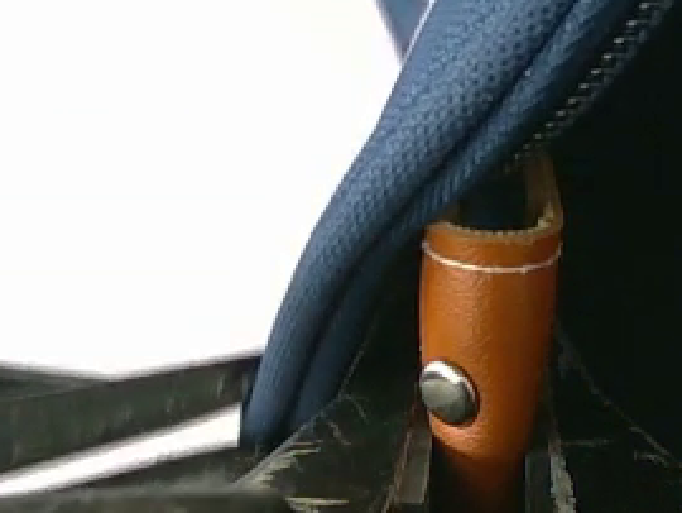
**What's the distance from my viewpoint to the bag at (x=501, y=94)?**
~3.4 inches

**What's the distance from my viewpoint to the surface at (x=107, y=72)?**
~24.1 inches

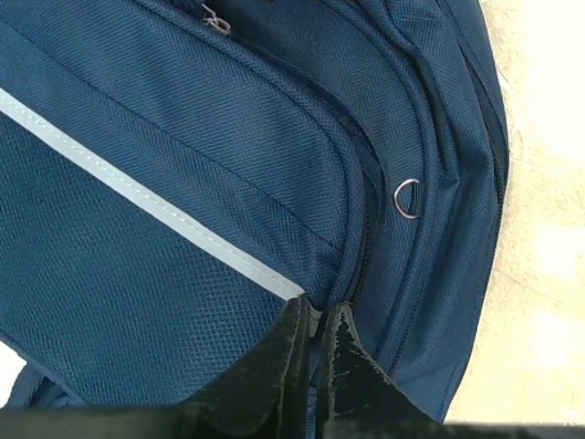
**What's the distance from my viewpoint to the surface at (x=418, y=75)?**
~6.5 inches

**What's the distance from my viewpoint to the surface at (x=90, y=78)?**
~6.8 inches

